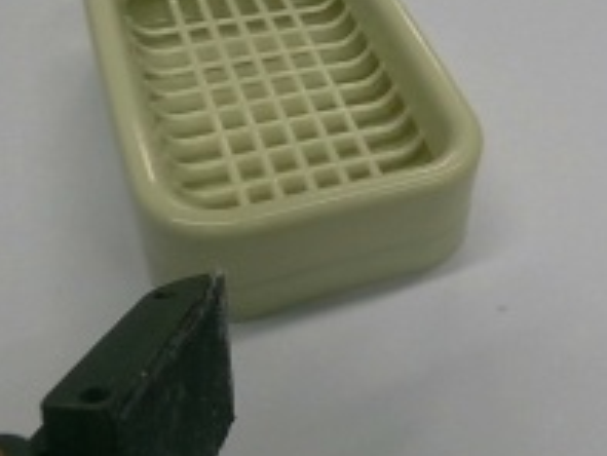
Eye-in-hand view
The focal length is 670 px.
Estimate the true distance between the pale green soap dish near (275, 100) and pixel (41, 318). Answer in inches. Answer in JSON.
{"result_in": 3.3}
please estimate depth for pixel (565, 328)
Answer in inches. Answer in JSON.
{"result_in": 6.4}
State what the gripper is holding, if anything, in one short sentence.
The gripper does not appear to be holding anything.
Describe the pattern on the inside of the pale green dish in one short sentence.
It has a grid of crisscrossing bars with gaps between them.
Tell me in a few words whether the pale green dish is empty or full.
Empty, as far as visible
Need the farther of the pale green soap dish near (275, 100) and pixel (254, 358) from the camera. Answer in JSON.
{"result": "pale green soap dish near (275, 100)"}
